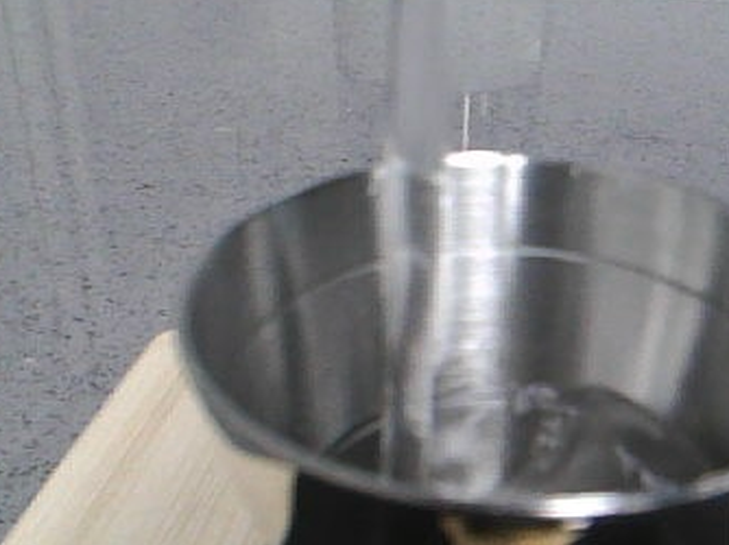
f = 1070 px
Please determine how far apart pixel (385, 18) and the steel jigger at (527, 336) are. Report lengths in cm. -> 55.7 cm
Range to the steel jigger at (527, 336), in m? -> 0.096 m
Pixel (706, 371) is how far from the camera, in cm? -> 8.6 cm
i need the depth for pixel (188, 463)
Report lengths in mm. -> 271 mm
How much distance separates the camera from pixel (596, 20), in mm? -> 636 mm
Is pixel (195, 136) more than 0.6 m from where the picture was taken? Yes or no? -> No
